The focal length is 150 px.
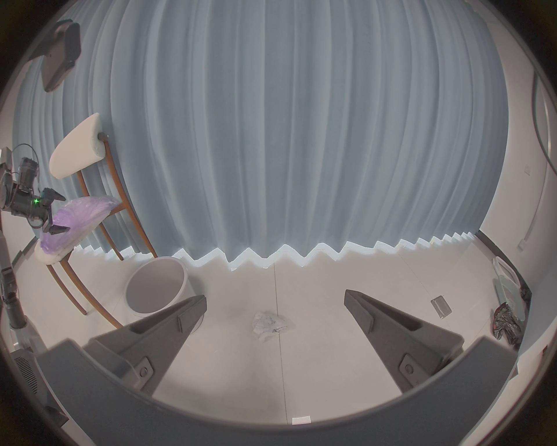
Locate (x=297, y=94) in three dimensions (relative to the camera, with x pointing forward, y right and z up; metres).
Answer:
(0.405, 0.067, 0.434)

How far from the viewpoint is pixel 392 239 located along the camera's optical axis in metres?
0.730

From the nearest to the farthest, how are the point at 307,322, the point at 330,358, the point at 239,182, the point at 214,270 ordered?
the point at 330,358, the point at 307,322, the point at 239,182, the point at 214,270

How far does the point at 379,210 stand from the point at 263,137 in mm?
604

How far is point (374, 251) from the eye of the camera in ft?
2.499

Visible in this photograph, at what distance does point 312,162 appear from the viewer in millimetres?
506

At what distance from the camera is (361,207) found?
2.050 ft

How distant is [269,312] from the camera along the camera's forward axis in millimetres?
535

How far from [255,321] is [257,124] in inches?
25.67

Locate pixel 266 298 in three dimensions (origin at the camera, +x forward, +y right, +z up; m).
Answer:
(0.590, -0.047, -0.307)

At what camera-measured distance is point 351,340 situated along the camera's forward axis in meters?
0.412

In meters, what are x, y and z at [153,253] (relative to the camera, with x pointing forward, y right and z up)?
(0.644, -0.653, -0.155)

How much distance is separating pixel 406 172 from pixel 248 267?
87.2cm

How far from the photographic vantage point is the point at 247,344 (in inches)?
16.91

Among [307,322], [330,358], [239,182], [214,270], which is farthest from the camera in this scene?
[214,270]

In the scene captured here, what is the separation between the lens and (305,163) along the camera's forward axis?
0.529 metres

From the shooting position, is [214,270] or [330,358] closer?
[330,358]

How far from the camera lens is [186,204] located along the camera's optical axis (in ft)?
1.915

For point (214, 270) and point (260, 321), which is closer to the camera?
point (260, 321)

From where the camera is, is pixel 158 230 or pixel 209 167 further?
pixel 158 230

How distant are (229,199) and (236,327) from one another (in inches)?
19.57

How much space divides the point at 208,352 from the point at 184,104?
88.8 cm

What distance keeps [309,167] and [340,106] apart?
241 mm
